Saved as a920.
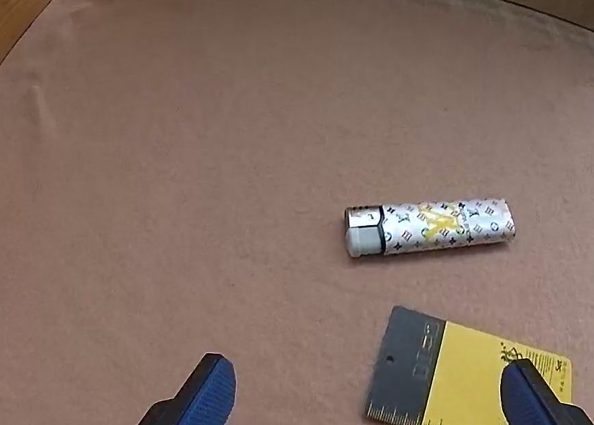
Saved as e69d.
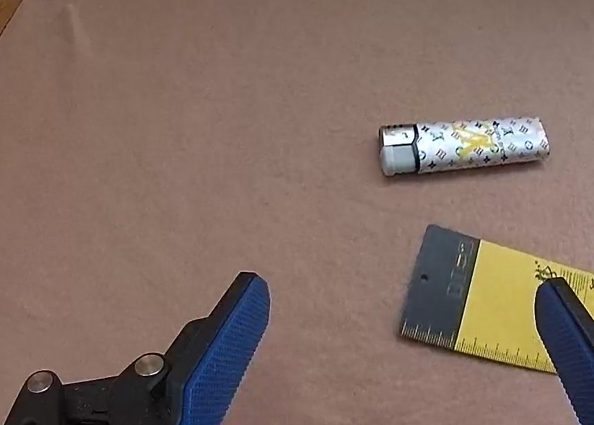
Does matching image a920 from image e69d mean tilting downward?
no
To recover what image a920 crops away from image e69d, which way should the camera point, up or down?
down
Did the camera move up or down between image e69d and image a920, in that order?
up
